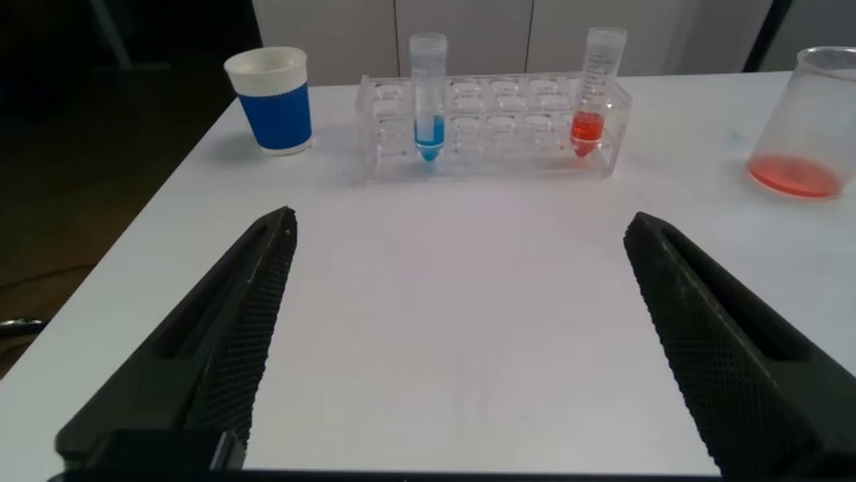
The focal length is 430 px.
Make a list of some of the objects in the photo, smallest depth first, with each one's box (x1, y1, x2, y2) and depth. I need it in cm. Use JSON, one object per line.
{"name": "tube with red liquid", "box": [570, 27, 627, 158], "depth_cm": 34.7}
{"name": "tube with blue liquid", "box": [409, 33, 448, 162], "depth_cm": 35.4}
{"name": "clear beaker with red liquid", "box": [748, 47, 856, 199], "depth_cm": 35.6}
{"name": "clear plastic tube rack", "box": [357, 74, 631, 182], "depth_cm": 39.4}
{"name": "blue and white paper cup", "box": [225, 47, 312, 155], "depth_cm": 40.2}

